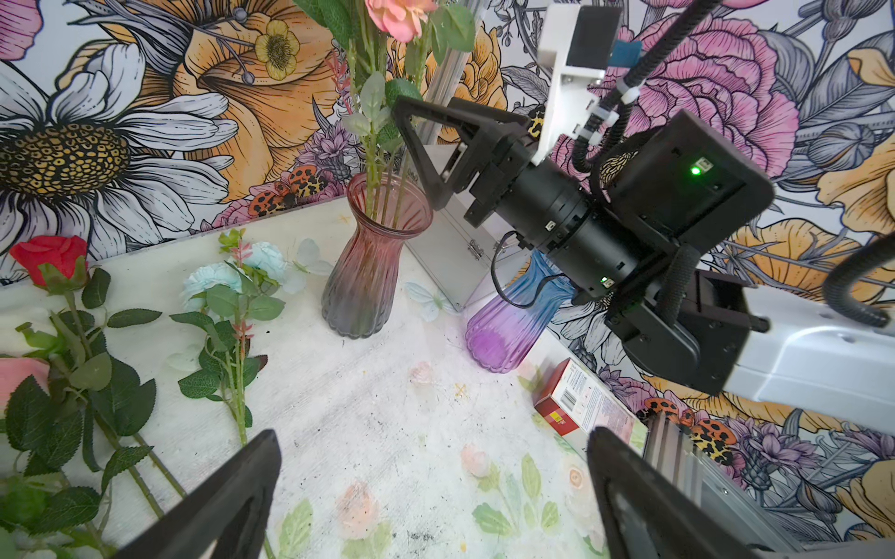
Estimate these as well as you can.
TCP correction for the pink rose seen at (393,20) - left: 1.3 inches; up: 5.4 inches
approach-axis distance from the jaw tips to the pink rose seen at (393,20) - 8.7 inches
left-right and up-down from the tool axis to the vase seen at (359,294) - left: 4.0 inches; down: 4.8 inches
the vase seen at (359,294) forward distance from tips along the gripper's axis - 11.4 inches
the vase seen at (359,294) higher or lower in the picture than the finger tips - higher
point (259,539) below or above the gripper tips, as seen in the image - below
